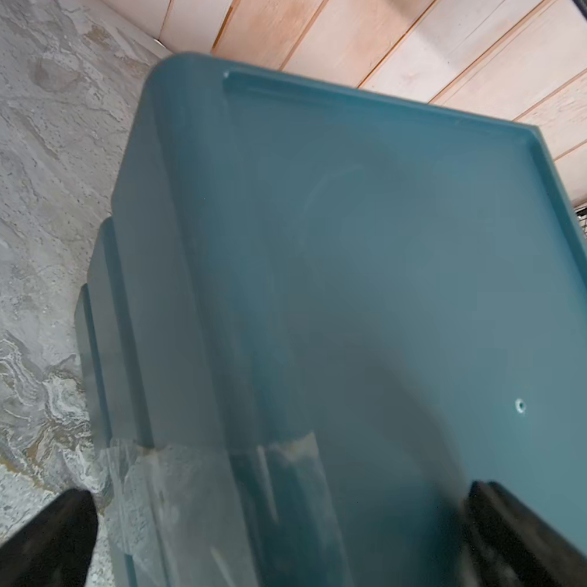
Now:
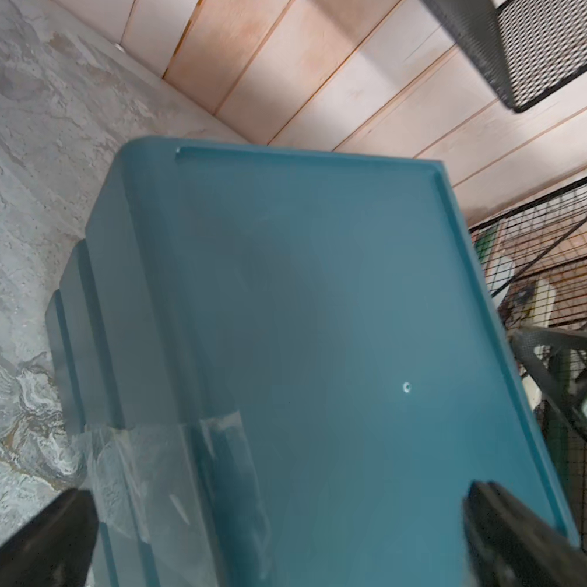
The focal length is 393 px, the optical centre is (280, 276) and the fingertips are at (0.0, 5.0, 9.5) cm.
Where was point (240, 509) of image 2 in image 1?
out of view
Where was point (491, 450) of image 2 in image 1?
out of view
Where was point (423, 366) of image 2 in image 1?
[535, 381]
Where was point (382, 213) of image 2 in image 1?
[476, 183]
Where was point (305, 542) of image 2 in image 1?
out of view
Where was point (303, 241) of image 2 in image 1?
[384, 208]
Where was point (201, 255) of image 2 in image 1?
[256, 213]
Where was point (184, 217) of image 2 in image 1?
[234, 162]
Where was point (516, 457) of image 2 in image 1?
out of view
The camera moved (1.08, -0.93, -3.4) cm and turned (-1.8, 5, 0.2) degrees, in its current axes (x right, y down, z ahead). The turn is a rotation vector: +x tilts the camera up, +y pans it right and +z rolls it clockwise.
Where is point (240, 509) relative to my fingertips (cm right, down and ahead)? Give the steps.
In image 1: out of view, so can't triangulate
Depth by eye ≈ 10.3 cm
Right of the camera ≈ -1.0 cm
Down from the camera ≈ 5.7 cm
From the fingertips = (right, down, depth) − fingertips = (-1.0, 5.7, 10.3) − (0.0, 5.0, 9.5) = (-1.0, 0.7, 0.8) cm
If I closed now, would that point be between the fingertips? yes
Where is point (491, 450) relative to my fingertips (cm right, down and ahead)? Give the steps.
In image 1: out of view, so can't triangulate
Depth by eye ≈ 18.1 cm
Right of the camera ≈ 9.8 cm
Down from the camera ≈ 7.5 cm
From the fingertips = (right, down, depth) − fingertips = (9.8, 7.5, 18.1) − (0.0, 5.0, 9.5) = (9.8, 2.5, 8.6) cm
If I closed now, would that point be between the fingertips? no
